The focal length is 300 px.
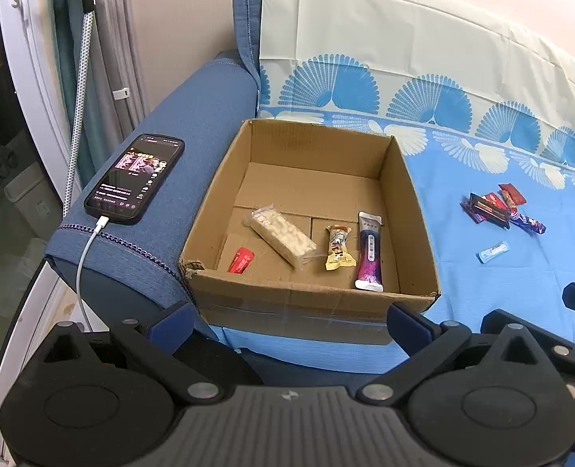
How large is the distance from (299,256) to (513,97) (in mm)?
858

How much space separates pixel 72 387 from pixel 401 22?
2.880ft

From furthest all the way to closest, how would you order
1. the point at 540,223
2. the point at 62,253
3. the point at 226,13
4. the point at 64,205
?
the point at 226,13 → the point at 64,205 → the point at 540,223 → the point at 62,253

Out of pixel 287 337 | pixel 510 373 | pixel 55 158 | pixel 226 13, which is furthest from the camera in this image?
pixel 55 158

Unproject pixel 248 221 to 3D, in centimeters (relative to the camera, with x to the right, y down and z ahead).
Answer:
(-6.3, -1.9, 48.2)

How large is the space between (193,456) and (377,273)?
39.7cm

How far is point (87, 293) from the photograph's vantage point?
288mm

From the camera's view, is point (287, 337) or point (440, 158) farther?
point (440, 158)

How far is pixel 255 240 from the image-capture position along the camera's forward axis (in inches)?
18.00

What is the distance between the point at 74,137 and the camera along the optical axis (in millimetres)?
597

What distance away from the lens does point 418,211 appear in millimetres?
379

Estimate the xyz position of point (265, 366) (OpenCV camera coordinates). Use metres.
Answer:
(-0.029, 0.174, 0.361)

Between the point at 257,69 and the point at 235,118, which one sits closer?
the point at 235,118

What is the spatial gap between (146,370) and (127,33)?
110.5 centimetres

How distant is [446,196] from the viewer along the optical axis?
1.976 feet

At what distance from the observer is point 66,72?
0.594 metres

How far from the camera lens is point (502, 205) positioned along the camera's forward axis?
1.928ft

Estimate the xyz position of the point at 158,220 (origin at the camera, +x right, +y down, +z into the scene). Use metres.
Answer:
(-0.147, -0.015, 0.317)

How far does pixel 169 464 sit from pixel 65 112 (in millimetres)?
1030

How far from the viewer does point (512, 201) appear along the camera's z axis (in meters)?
0.595

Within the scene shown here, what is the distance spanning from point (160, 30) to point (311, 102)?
2.042 ft

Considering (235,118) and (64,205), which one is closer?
(235,118)

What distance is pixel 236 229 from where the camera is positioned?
0.472 metres
